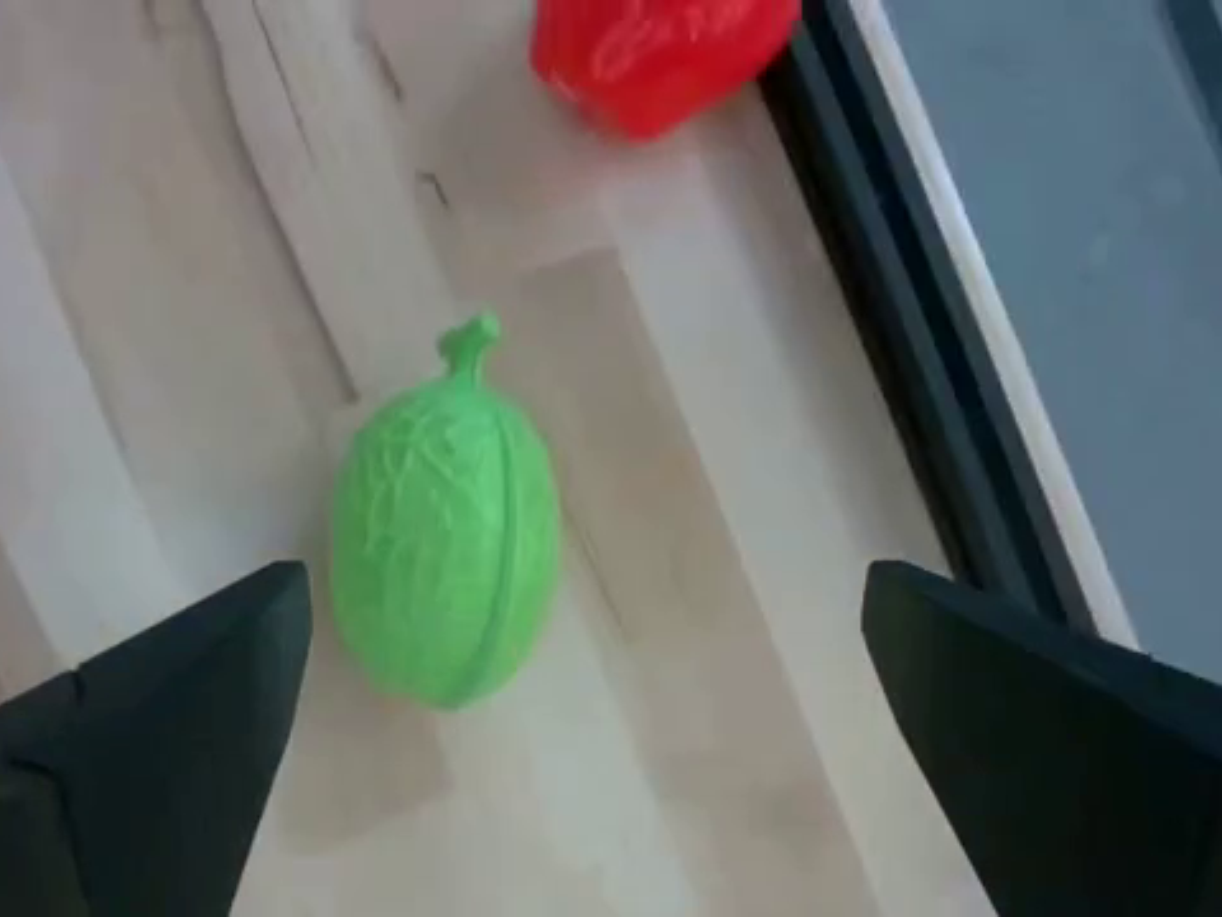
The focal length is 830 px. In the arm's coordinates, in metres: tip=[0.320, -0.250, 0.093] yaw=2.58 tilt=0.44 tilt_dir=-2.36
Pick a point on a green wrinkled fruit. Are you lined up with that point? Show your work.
Green wrinkled fruit: at (444, 569)
Spot straight below the gripper: (556, 568)
Error right in the image ≈ -0.022 m
Error up in the image ≈ 0.000 m
Image right, in the arm's axes = (cos(yaw), sin(yaw)) = (cos(2.58), sin(2.58)) = (-0.846, 0.533)
Image up, in the arm's axes = (-sin(yaw), cos(yaw)) = (-0.533, -0.846)
Move = error right · image right + error up · image up = -0.022 · (-0.846, 0.533) + 0.000 · (-0.533, -0.846) = (0.019, -0.012) m
New position = tip + move = (0.320, -0.250) + (0.019, -0.012) = (0.339, -0.262) m
Length of the move = √(0.019² + (-0.012)²) = 0.022 m
Lined up (within 0.02 m)? 0.022 ≥ 0.02, so no
